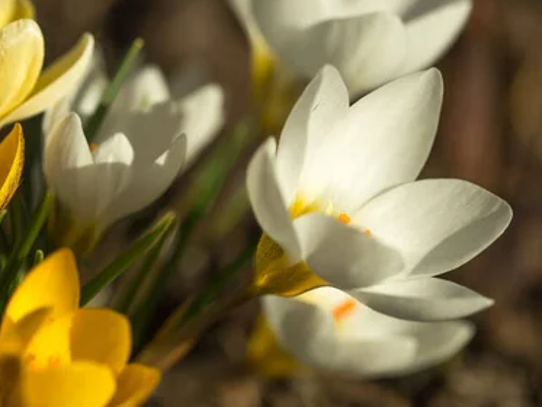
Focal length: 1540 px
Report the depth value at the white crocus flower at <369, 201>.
289 millimeters
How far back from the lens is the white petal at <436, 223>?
284 millimeters
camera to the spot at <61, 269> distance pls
259 millimeters
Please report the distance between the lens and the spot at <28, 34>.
280 millimeters
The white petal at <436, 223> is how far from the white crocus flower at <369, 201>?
13 millimeters
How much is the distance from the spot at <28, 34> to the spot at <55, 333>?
57 millimeters
